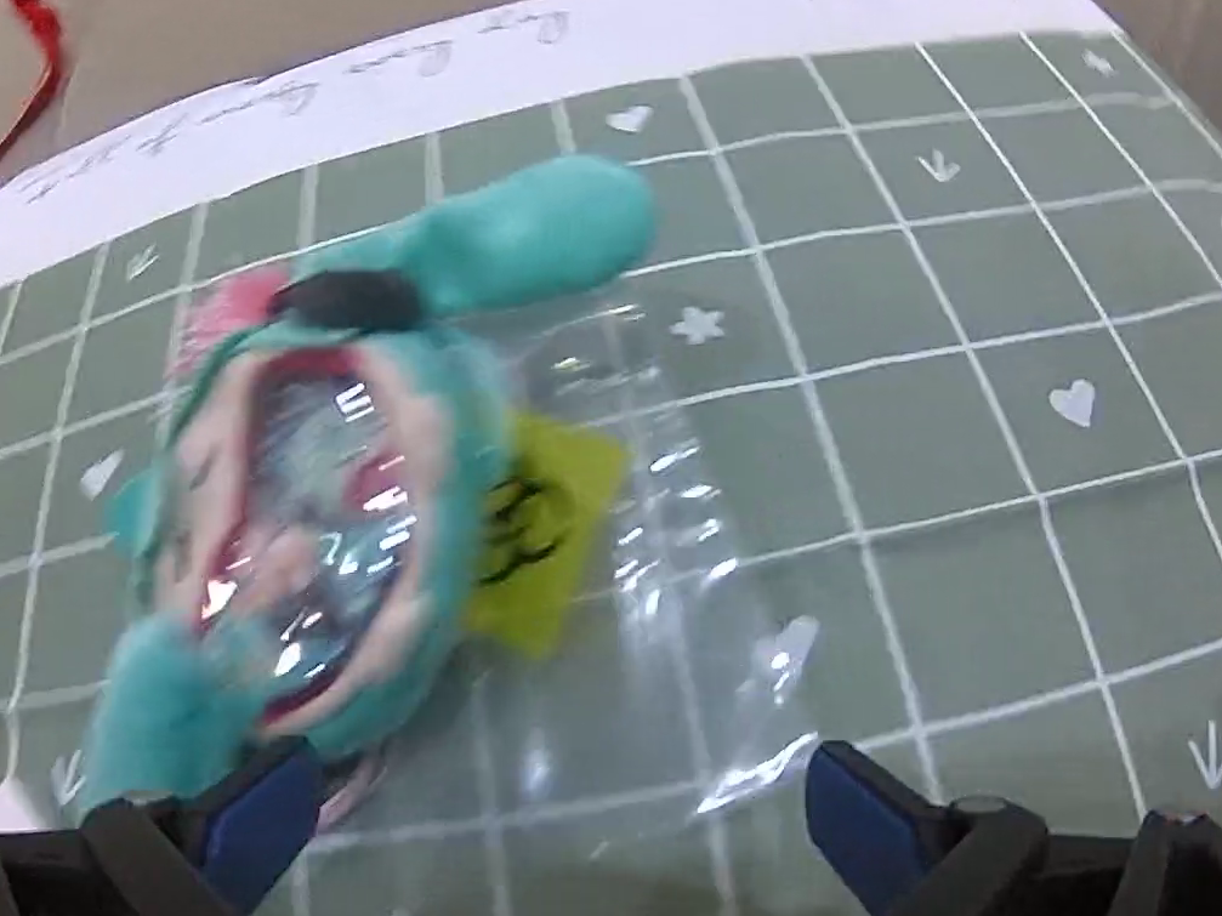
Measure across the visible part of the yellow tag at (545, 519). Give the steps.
True span ≈ 4.5 cm
Endpoints: (501, 644), (579, 426)
Span in pixels = sqrt((579 - 501)^2 + (644 - 426)^2) = 232 px
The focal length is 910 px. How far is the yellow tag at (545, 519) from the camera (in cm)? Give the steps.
Depth = focal length * true span / span in pixels = 910 * 4.5 / 232 = 17.7 cm
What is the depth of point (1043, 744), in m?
0.173
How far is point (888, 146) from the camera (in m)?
0.263
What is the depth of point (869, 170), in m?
0.259
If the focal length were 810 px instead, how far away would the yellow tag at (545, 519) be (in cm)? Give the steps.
Depth = focal length * true span / span in pixels = 810 * 4.5 / 232 = 15.7 cm
